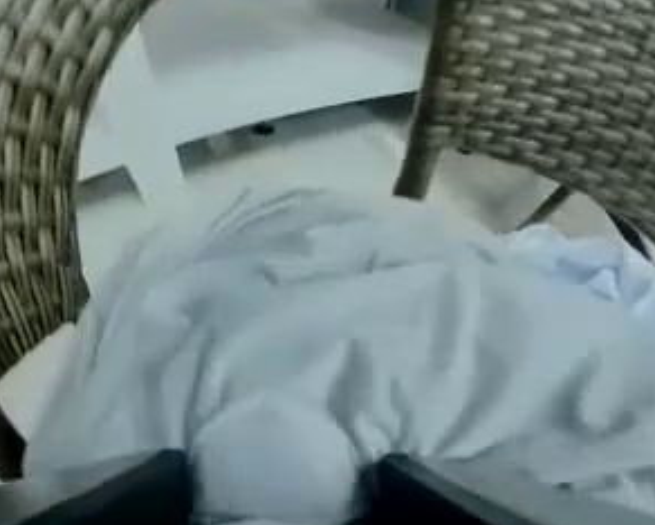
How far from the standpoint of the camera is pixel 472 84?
17.2cm

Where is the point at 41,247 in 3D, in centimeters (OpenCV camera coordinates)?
(-12.2, -0.9, 11.5)

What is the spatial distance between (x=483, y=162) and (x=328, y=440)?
38.12 inches

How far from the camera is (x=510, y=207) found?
2.648 feet

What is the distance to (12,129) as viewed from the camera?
8.8 cm

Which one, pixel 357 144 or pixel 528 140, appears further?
pixel 357 144

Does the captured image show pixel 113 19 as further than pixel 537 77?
No

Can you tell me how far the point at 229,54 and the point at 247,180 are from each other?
351 mm

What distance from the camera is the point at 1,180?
0.293 ft

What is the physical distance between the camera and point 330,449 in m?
0.080

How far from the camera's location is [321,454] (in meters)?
0.079

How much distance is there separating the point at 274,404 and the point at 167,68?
3.027 ft

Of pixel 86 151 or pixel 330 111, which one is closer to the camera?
pixel 86 151

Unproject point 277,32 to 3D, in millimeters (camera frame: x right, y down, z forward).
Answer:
(-128, -670, 880)

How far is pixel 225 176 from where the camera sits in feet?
2.538

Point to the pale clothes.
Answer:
[402,335]

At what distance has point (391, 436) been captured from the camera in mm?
84
